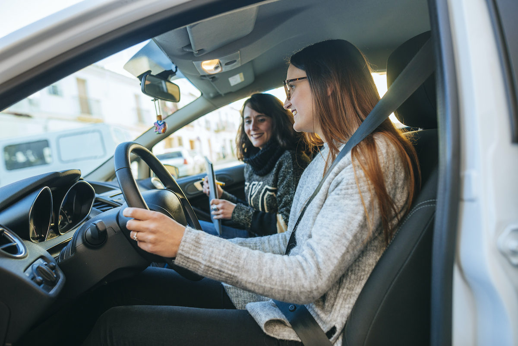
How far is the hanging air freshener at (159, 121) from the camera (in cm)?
197.3
